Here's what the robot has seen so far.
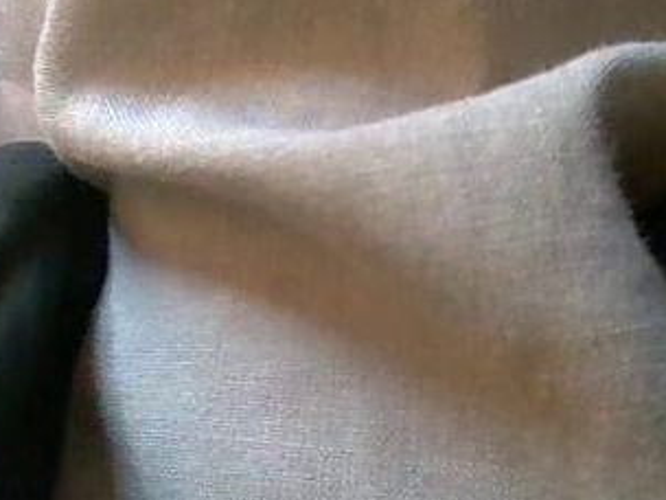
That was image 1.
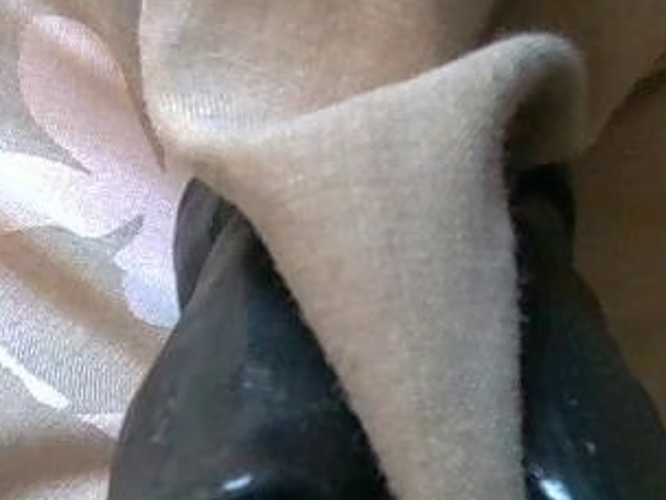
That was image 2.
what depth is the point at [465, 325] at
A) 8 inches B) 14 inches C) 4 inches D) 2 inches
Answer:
D) 2 inches
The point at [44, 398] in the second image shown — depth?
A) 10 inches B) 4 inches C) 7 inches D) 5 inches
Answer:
B) 4 inches
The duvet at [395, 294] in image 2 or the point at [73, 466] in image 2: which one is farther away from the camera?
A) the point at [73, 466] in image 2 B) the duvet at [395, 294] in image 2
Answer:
A) the point at [73, 466] in image 2
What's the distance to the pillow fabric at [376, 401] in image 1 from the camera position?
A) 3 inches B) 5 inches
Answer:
A) 3 inches
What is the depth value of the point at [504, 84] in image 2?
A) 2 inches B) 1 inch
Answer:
A) 2 inches
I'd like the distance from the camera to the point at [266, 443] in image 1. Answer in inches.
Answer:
3 inches
